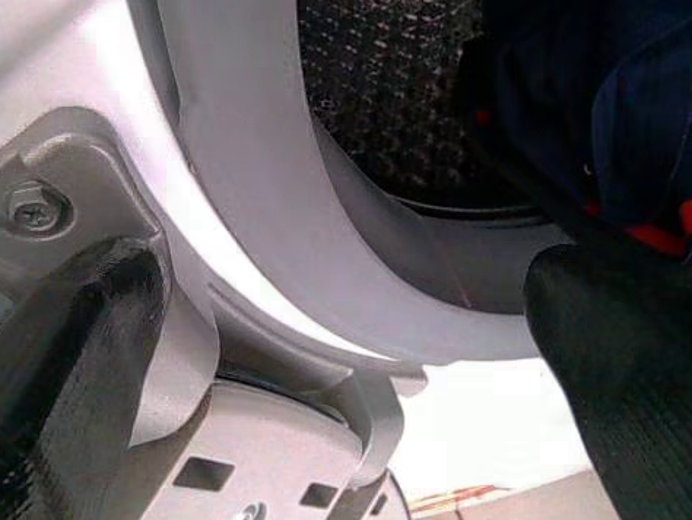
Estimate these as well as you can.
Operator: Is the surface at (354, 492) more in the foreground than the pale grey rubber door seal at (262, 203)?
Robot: no
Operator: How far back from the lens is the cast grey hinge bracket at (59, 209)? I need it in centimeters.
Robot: about 11.3 cm
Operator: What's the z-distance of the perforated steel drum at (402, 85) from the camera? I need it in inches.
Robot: about 22.0 in
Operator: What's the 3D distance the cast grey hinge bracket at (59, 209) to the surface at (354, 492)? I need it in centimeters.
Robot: about 15.6 cm
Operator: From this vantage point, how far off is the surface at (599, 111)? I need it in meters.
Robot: about 0.238 m
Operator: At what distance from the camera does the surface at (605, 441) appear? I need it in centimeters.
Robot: about 8.2 cm
